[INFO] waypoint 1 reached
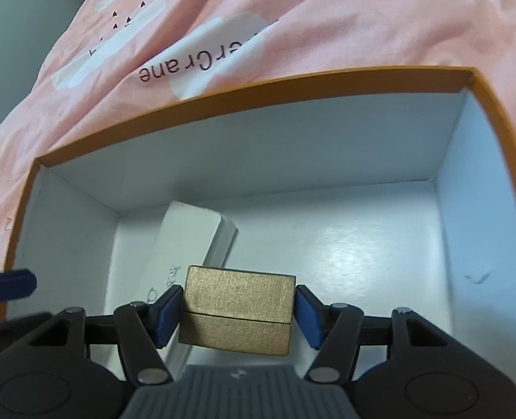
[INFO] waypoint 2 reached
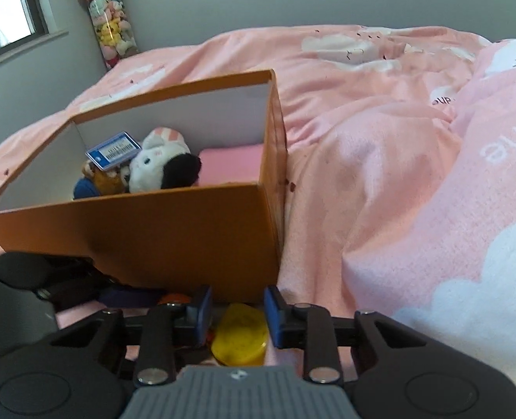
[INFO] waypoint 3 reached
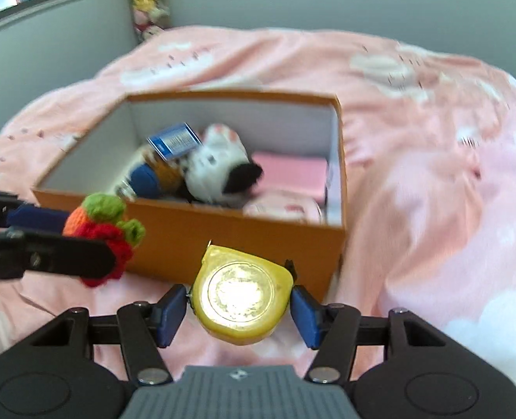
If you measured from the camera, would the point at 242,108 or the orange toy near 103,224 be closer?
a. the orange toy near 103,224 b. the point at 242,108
a
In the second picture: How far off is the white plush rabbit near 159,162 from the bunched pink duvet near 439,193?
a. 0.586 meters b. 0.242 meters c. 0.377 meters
b
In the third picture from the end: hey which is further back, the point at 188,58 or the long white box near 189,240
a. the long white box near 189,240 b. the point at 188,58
b
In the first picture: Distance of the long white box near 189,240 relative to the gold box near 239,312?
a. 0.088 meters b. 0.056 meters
a
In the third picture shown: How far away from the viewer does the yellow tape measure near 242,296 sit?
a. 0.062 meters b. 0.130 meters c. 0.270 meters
b
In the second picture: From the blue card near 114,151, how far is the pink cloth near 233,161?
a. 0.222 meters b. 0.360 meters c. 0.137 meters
c
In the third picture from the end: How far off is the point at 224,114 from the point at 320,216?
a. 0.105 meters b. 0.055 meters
a
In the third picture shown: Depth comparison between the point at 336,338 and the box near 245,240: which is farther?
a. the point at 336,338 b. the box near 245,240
b
